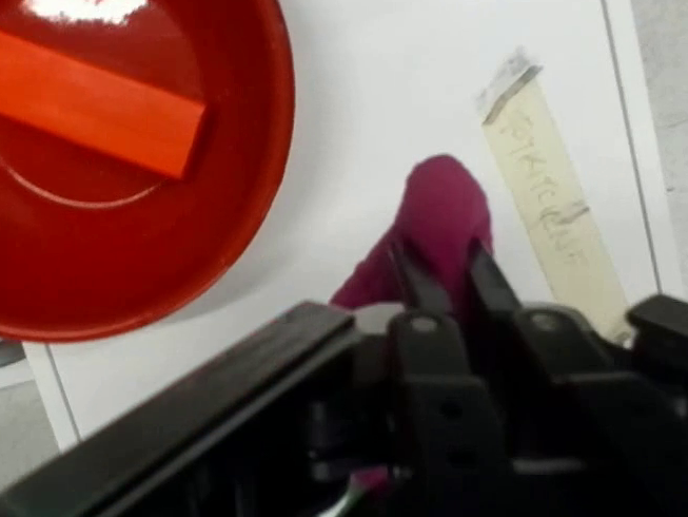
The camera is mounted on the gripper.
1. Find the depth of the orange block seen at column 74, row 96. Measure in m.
0.265 m
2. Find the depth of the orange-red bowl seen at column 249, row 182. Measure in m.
0.260 m
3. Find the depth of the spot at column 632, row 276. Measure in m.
0.301 m
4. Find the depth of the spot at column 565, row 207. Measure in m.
0.295 m
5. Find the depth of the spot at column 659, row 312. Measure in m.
0.129 m
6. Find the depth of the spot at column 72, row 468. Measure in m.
0.090 m
